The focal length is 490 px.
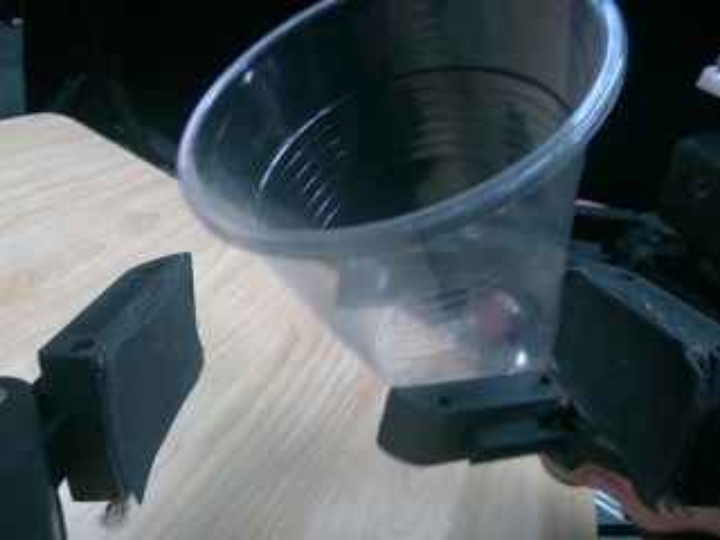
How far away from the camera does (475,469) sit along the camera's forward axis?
33.8cm

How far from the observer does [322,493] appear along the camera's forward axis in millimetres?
280

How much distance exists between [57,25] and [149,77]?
0.266 m

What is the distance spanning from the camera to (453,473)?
32.8 cm

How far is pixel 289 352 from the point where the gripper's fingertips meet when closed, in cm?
25.3

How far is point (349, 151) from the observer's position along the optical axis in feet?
0.315

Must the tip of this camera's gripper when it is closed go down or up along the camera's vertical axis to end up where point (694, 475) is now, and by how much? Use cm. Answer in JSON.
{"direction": "down", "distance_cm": 2.8}

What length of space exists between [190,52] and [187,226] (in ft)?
3.242

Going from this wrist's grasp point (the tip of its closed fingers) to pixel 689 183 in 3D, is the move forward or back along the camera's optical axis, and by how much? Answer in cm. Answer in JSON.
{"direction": "forward", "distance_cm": 3.9}

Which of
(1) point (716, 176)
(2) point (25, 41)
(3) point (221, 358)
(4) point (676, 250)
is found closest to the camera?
(1) point (716, 176)

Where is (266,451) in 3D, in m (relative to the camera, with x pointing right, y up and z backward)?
(-0.056, -0.107, -0.286)

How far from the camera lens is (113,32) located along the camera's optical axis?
125.1 cm

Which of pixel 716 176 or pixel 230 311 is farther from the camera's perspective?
pixel 230 311

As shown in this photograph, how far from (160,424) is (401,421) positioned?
57 millimetres

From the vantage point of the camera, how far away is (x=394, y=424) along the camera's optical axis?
93mm

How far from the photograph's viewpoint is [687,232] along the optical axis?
0.160m

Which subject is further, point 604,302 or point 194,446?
point 194,446

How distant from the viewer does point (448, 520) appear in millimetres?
299

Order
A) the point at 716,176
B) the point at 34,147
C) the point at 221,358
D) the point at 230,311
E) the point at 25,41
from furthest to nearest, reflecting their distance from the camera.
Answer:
the point at 25,41 → the point at 34,147 → the point at 230,311 → the point at 221,358 → the point at 716,176

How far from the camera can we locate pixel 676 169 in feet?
0.525

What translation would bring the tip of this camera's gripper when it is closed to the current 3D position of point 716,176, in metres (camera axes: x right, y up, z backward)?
(0.094, 0.033, -0.024)

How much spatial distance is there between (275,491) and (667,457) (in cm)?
22.5

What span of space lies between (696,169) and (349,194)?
11.2 centimetres

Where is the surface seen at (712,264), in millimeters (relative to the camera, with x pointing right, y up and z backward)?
(103, 2, -149)

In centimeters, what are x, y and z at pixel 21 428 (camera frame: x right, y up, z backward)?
(-5.6, -2.6, -7.7)

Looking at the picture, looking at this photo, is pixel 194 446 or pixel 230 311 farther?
pixel 230 311

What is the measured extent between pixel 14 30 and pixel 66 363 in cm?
265.3
